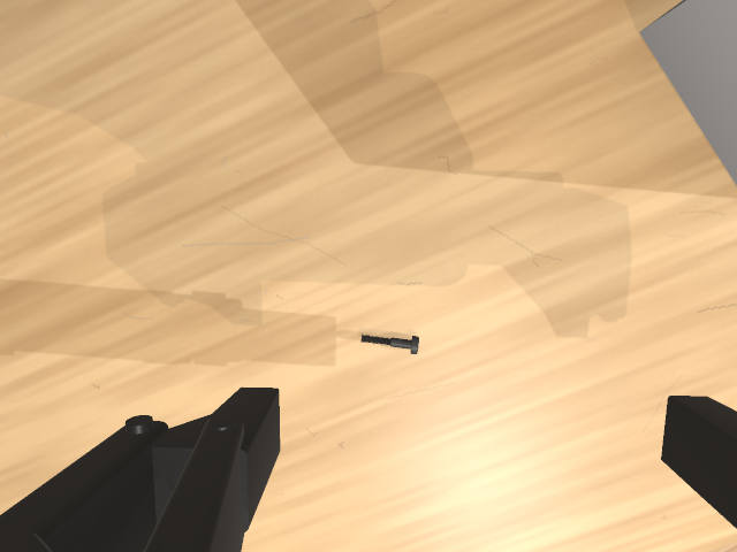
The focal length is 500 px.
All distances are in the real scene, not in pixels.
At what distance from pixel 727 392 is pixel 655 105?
92mm

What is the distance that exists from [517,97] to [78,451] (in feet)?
0.607

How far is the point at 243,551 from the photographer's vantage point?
0.175m

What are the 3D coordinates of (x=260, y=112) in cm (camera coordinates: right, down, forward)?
(-3.3, -5.0, 15.1)

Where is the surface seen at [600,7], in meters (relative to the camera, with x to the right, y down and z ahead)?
(0.066, -0.076, 0.141)

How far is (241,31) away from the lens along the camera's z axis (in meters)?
0.147

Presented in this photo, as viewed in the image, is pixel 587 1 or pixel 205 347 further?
pixel 205 347

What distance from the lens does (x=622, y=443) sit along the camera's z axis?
0.529 feet

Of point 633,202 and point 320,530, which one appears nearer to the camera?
point 633,202

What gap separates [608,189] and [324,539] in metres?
0.148

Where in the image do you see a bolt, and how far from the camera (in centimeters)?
(394, 342), 15.6 centimeters

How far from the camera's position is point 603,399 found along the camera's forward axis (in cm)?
15.9

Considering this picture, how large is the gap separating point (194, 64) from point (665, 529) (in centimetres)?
21.1

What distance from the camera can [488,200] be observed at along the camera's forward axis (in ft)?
0.496

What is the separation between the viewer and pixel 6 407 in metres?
0.172

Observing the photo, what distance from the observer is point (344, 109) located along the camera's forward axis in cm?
14.9

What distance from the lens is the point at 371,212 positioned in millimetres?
154

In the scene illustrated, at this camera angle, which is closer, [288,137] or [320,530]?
[288,137]
